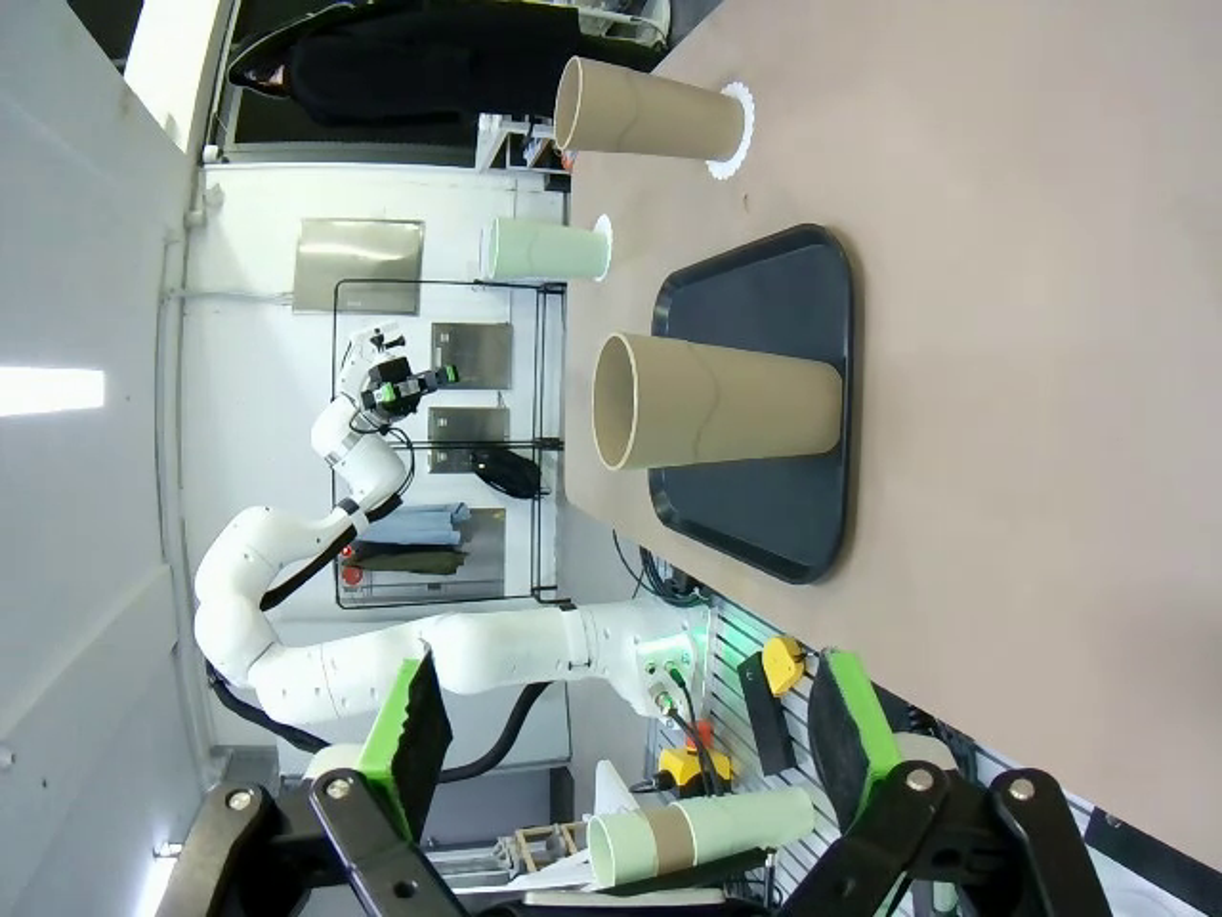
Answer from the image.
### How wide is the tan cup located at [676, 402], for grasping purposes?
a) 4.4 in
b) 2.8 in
b) 2.8 in

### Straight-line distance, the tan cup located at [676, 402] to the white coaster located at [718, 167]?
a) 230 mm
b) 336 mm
b) 336 mm

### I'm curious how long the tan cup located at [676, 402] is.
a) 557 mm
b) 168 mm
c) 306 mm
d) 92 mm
b) 168 mm

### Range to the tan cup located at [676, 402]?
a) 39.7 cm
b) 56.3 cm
a) 39.7 cm

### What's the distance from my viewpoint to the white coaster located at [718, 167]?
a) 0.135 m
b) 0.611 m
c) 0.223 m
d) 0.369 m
b) 0.611 m

